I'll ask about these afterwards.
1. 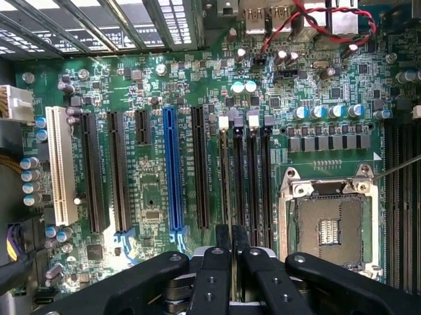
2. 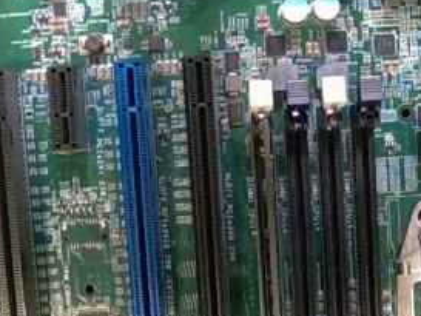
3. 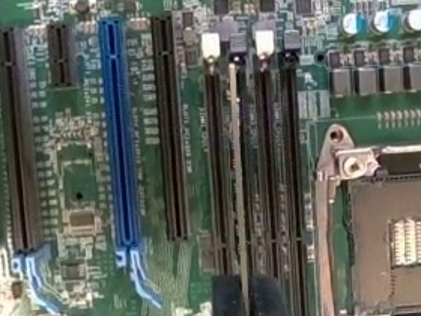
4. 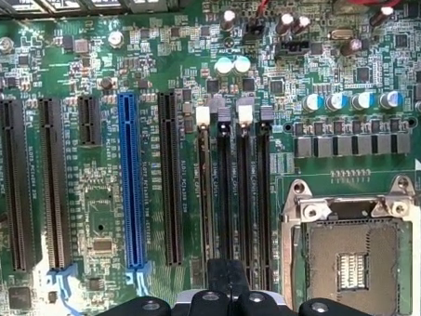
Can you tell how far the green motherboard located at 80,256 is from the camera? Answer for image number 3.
249 mm
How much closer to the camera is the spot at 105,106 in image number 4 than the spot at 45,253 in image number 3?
52 mm
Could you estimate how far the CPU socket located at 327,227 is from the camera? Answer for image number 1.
199 mm
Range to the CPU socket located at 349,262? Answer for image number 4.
200 mm
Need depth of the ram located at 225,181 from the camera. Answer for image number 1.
196 mm
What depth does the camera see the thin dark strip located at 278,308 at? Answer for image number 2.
189 mm
